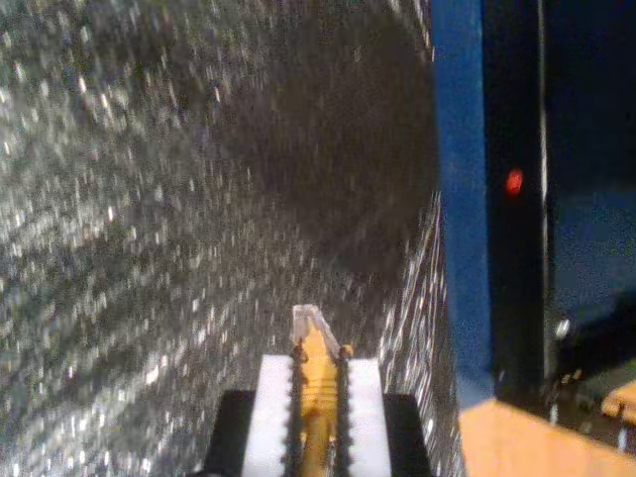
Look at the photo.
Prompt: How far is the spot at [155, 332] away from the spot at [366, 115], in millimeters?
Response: I get 135 mm.

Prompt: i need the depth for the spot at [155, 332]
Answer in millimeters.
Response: 240 mm, roughly.

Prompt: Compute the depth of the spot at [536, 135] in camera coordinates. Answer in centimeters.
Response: Roughly 35.0 cm.

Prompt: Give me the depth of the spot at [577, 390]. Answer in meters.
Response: That's 0.370 m.

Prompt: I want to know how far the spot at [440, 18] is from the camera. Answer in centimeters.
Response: 34.0 cm from the camera.

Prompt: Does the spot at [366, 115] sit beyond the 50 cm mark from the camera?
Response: No

